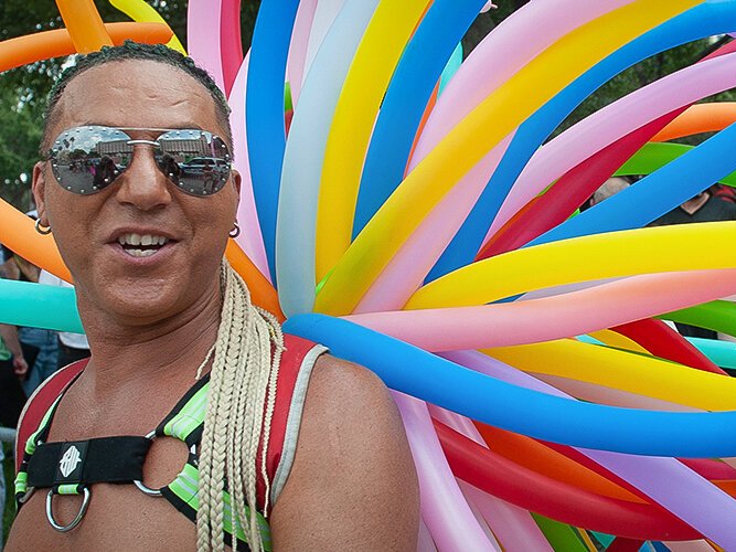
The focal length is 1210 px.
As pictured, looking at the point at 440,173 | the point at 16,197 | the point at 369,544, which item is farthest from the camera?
the point at 16,197

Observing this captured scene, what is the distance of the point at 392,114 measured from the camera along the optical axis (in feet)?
5.93

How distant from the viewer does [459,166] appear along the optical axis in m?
1.79

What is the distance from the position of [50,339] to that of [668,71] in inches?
506

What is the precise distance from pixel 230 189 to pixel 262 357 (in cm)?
23

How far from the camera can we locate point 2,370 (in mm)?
6003

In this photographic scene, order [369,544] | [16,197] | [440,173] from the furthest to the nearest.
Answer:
[16,197] > [440,173] > [369,544]

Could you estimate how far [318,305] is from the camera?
6.01 feet

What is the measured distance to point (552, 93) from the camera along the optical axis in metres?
1.85

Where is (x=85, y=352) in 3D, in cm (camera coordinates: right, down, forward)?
(-141, 39, 636)

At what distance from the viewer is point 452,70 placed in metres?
2.46

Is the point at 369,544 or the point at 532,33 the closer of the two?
the point at 369,544

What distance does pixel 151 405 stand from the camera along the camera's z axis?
5.39 ft

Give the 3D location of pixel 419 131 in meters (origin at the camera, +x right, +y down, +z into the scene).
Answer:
(0.09, -0.23, 1.97)

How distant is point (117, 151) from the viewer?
1.56 metres

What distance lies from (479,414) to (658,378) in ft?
1.10

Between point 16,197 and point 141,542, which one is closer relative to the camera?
point 141,542

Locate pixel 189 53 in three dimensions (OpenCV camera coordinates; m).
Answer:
(-0.32, -0.40, 2.24)

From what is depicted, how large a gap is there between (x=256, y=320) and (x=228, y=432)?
22 cm

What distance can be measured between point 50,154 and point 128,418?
36cm

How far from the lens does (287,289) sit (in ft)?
5.94

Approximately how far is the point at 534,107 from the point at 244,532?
0.79m
